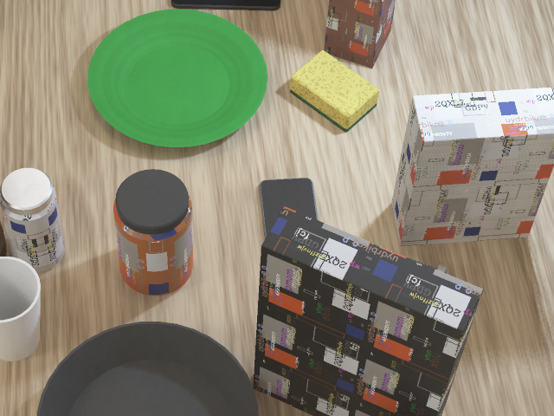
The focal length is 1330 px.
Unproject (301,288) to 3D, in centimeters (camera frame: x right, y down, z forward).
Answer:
(2.4, 7.8, 128.6)

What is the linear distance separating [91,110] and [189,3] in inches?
8.72

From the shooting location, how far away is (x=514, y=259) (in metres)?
1.620

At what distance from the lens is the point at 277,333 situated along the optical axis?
137.8 cm

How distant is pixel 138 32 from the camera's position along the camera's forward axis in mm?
1783

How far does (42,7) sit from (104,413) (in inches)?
24.55

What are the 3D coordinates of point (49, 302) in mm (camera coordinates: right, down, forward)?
(-267, 110, 1560)

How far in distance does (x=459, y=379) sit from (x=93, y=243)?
1.527 feet

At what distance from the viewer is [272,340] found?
139.5cm

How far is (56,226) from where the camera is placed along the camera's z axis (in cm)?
153.1

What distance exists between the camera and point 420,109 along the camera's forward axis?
147.4 centimetres

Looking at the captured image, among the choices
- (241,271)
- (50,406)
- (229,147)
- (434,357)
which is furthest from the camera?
(229,147)

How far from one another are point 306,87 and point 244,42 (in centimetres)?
12.0

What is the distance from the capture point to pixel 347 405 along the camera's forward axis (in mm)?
1432

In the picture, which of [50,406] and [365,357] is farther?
[50,406]

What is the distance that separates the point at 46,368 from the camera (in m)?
1.510

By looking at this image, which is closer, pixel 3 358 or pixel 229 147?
pixel 3 358

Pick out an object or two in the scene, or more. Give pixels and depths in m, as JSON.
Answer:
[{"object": "box", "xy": [355, 324], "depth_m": 1.293}, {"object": "sponge", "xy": [334, 90], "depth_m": 1.714}]
